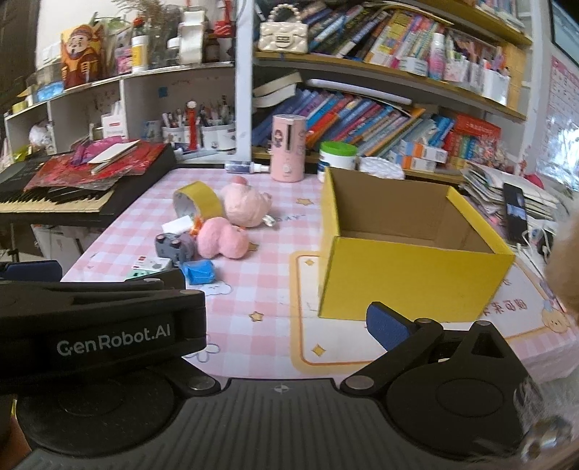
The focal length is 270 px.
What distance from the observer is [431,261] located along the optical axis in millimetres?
249

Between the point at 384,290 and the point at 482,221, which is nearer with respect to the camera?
the point at 384,290

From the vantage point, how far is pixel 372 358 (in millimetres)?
265

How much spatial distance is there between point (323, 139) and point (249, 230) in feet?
1.43

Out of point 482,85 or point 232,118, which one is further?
point 232,118

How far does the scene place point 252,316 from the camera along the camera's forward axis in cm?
31.3

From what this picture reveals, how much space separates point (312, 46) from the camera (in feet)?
1.91

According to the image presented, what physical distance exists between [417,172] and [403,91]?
0.27 metres

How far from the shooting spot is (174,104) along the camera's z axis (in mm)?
892

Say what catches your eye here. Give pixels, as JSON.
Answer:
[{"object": "phone", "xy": [516, 213]}]

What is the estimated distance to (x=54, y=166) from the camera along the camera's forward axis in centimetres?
61.1

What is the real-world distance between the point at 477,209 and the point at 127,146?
1.02 metres

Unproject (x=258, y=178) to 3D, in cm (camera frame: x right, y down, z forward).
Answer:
(-5.1, -15.7, 67.5)

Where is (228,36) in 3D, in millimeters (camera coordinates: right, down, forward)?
(-149, -600, 622)

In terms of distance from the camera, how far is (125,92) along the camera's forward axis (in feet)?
2.21

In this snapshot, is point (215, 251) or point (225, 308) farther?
point (215, 251)

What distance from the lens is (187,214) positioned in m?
0.47

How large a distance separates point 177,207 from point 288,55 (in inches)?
18.51
